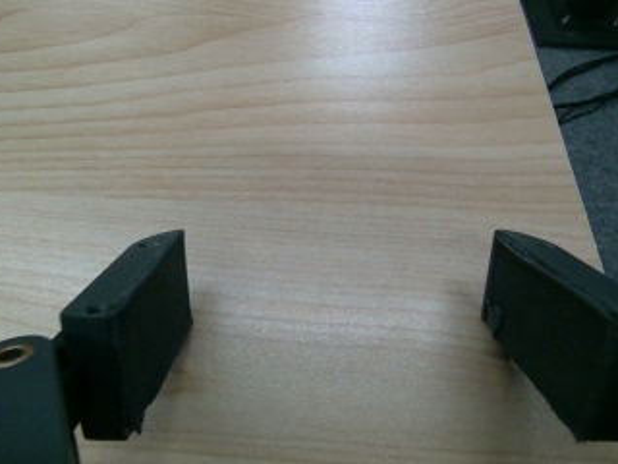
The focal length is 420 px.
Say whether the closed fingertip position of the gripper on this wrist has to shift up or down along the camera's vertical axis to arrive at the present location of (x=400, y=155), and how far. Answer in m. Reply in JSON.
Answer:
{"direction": "up", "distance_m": 0.030}

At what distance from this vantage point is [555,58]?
1.166 m

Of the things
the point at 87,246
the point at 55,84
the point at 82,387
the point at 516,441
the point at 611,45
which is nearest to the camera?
the point at 82,387

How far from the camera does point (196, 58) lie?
0.492 feet

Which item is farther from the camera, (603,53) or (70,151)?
(603,53)

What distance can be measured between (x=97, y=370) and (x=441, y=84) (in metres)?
0.134

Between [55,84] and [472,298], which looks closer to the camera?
[472,298]

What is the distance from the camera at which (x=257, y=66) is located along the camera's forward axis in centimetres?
14.9

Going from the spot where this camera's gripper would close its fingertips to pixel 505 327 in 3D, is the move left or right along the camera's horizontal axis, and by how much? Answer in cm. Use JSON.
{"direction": "right", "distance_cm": 3.4}

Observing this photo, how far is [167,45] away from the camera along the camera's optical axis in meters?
0.154

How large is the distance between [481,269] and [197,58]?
11.9cm

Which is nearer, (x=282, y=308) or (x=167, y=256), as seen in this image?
(x=167, y=256)

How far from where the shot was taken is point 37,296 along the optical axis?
106 millimetres

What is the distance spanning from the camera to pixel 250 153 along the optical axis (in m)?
0.129

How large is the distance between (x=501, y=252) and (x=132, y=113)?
0.388ft

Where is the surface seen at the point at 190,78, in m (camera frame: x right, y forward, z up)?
(-0.041, 0.145, 0.054)

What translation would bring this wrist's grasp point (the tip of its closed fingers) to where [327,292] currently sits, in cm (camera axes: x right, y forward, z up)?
(-0.2, -0.5, -0.9)

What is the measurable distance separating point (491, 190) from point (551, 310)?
0.057 metres

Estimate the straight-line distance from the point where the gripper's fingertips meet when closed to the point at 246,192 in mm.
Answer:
33

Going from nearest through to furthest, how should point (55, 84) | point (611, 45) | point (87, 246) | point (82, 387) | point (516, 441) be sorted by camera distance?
point (82, 387)
point (516, 441)
point (87, 246)
point (55, 84)
point (611, 45)

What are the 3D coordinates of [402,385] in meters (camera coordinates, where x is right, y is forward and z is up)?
(0.021, 0.097, -0.035)

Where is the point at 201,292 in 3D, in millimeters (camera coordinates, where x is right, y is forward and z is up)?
(-27, 107, -16)

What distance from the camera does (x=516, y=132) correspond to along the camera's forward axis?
0.135m

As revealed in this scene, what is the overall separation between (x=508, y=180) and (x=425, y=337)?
0.056 meters

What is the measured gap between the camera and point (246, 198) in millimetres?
121

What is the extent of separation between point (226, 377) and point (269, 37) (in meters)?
0.122

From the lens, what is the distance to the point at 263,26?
160mm
